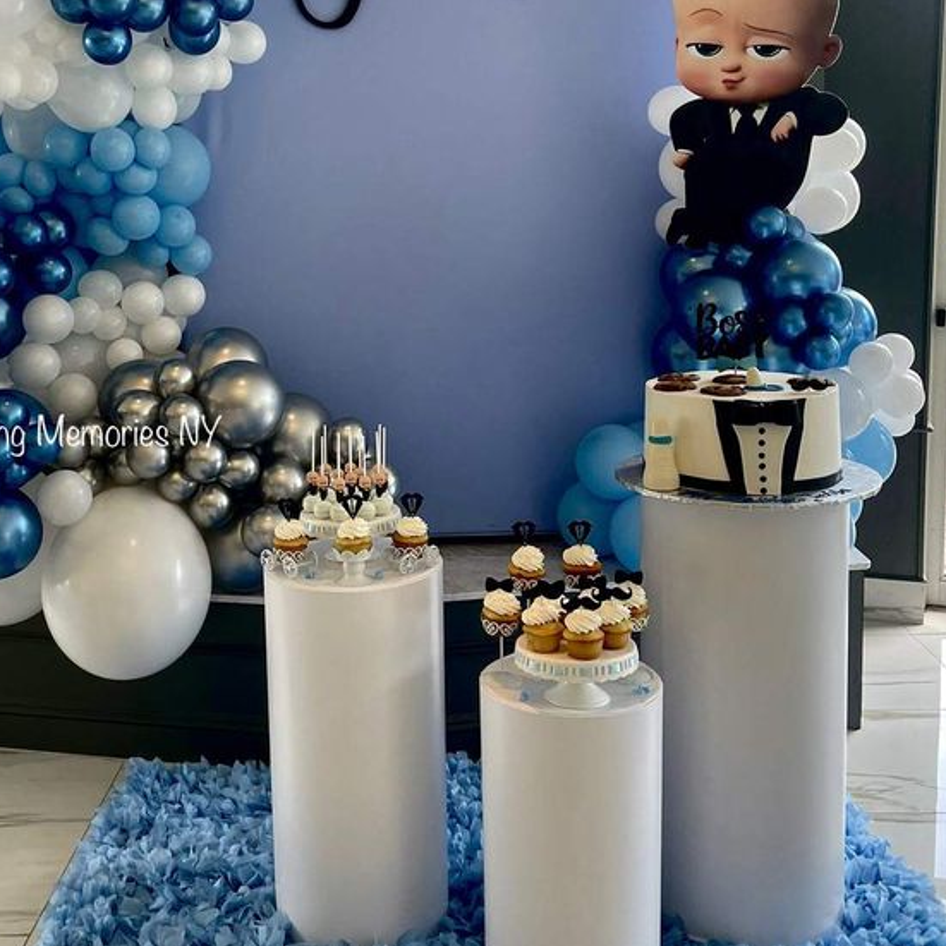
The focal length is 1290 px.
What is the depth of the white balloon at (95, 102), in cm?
285.5
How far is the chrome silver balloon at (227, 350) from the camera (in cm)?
309.0
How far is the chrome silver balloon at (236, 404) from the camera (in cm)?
298.2
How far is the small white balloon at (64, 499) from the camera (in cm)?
282.2
